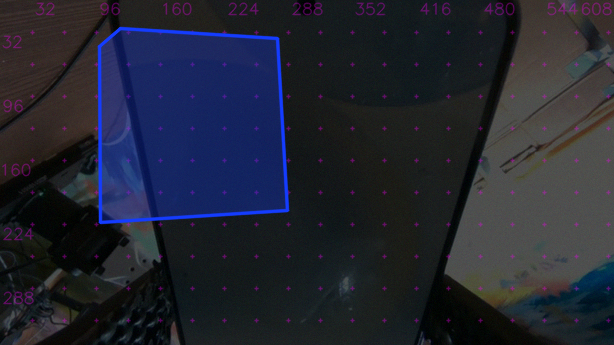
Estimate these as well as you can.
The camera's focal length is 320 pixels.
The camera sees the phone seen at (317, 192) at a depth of 7.4 cm.
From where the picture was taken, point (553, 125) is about 83.8 cm away.
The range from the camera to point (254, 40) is 6.2 cm.
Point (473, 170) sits 7.1 cm from the camera.
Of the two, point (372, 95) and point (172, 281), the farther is point (172, 281).
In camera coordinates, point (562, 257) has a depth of 104.5 cm.
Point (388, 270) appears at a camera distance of 8.2 cm.
